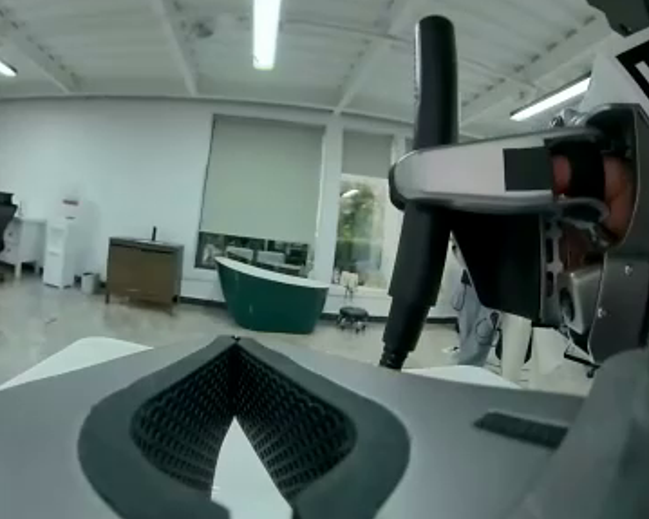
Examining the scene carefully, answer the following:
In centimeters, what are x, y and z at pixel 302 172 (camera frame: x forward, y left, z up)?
(359.3, 25.8, 116.2)

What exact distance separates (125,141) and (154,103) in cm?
68.1

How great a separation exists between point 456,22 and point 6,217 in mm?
5164

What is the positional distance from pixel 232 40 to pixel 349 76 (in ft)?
4.684

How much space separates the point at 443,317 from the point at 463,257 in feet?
14.594

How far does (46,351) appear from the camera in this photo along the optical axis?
1.236 meters

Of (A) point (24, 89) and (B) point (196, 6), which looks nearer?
(B) point (196, 6)

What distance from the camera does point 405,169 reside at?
140 mm

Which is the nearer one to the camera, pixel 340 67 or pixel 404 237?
pixel 404 237

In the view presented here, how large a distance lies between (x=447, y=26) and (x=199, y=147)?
3.606 meters

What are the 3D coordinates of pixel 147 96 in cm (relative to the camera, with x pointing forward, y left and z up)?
(273.5, 230.9, 221.3)

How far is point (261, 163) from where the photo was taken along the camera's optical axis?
3.400m

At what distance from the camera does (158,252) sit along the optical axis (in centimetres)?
252.2

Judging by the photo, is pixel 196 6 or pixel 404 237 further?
pixel 196 6

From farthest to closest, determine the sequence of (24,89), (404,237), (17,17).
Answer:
(24,89) → (17,17) → (404,237)

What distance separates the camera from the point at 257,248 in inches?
138.85

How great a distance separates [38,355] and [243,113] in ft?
11.466

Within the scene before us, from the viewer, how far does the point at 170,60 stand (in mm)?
2262

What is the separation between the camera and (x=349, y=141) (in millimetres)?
3724

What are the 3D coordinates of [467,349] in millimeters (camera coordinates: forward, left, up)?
(1926, -998, -630)

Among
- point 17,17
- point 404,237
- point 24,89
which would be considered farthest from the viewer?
point 24,89

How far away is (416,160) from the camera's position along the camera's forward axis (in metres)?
0.136

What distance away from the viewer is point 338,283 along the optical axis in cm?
384.8
